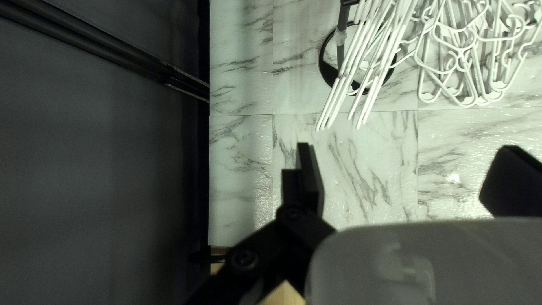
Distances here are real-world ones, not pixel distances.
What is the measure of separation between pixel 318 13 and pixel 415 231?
70.3 centimetres

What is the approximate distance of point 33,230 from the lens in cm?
44.4

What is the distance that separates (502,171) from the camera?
13.9 centimetres

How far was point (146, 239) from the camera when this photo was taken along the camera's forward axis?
2.225ft

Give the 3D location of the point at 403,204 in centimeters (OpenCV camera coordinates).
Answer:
(27.4, 9.1, 64.2)

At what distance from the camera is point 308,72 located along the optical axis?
694 millimetres

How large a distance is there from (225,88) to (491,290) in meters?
0.718

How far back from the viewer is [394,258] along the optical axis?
0.074 meters

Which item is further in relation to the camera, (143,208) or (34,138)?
(143,208)

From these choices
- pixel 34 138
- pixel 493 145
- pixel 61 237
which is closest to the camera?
pixel 34 138

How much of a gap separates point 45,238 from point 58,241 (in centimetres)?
2.2

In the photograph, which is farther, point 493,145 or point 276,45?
point 276,45

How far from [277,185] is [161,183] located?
0.910ft

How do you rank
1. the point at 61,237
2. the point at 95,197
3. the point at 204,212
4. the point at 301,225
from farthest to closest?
the point at 204,212
the point at 95,197
the point at 61,237
the point at 301,225

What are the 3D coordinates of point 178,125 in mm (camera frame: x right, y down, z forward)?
(-247, -93, 824)

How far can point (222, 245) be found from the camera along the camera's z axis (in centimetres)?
73.7

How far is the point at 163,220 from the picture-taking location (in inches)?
29.19

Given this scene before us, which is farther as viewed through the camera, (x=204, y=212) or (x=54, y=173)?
(x=204, y=212)

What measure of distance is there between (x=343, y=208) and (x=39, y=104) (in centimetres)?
57.6

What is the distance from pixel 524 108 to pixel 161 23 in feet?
2.611

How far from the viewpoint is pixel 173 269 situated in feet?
2.522

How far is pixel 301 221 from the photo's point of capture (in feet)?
0.342

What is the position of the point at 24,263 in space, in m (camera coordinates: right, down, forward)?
(-0.342, 0.143, 0.430)
